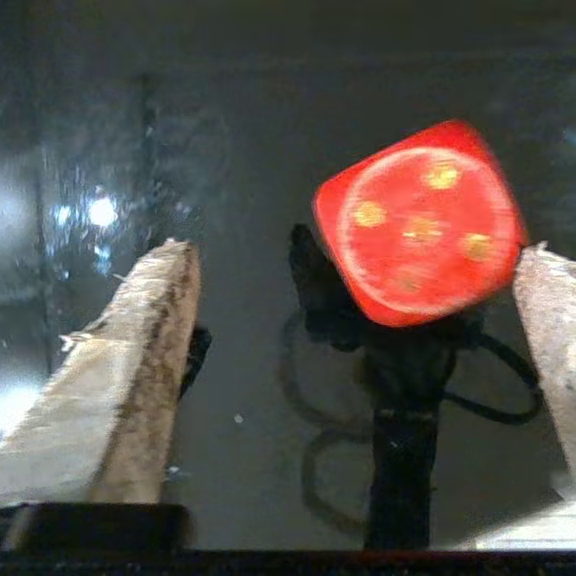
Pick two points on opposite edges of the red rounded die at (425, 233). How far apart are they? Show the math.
Actual size ≈ 5.0 cm
Edge pixels: (382, 150), (464, 307)
Size in pixels = √((464 − 382)² + (307 − 150)²) = 177 px
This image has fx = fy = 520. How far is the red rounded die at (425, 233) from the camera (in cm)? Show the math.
Distance from the camera = focal length × actual size ÷ size in pixels = 520 × 5.0 ÷ 177 = 14.7 cm
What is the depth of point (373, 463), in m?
0.206
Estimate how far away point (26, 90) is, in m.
0.214
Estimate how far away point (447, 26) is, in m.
0.182
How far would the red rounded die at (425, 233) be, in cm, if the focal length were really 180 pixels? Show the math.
Distance from the camera = focal length × actual size ÷ size in pixels = 180 × 5.0 ÷ 177 = 5.1 cm
